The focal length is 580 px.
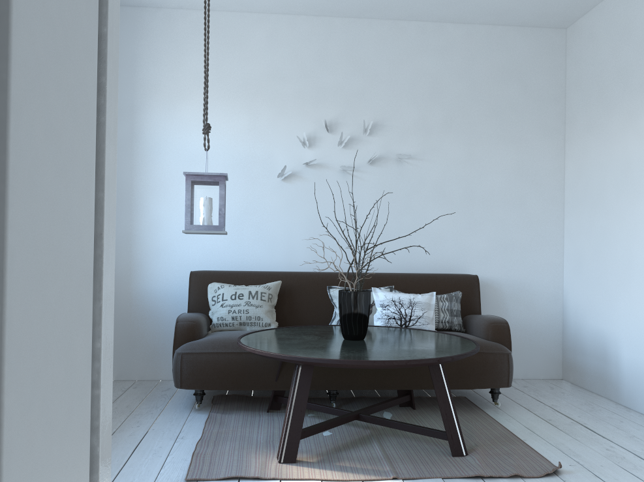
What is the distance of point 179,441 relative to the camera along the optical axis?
2924 millimetres

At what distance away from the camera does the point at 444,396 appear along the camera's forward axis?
2817 millimetres

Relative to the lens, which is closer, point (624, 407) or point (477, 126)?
point (624, 407)

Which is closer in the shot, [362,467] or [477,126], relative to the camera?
[362,467]

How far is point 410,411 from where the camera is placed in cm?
354

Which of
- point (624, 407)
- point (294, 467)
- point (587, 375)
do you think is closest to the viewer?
point (294, 467)

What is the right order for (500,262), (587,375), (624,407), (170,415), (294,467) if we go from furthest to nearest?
(500,262) → (587,375) → (624,407) → (170,415) → (294,467)

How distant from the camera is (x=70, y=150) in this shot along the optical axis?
0.57m

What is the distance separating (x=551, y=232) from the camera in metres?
4.61

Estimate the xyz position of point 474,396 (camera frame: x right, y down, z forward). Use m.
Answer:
(1.05, 1.07, 3.97)

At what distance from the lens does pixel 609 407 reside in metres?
3.73

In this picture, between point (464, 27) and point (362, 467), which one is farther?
point (464, 27)

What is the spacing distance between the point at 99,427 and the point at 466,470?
224cm

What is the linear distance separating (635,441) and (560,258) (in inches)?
72.5

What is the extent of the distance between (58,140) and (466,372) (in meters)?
3.31

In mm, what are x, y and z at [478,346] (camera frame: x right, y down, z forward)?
(803, 544, 2954)

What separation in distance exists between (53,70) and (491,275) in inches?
172

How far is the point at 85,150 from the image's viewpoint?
2.02 ft

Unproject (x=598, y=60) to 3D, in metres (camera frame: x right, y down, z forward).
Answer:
(1.99, -1.31, 4.19)

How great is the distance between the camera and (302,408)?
8.87 ft

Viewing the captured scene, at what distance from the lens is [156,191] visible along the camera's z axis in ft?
14.3

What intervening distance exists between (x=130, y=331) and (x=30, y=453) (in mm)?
4053

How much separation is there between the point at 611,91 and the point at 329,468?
3193 millimetres
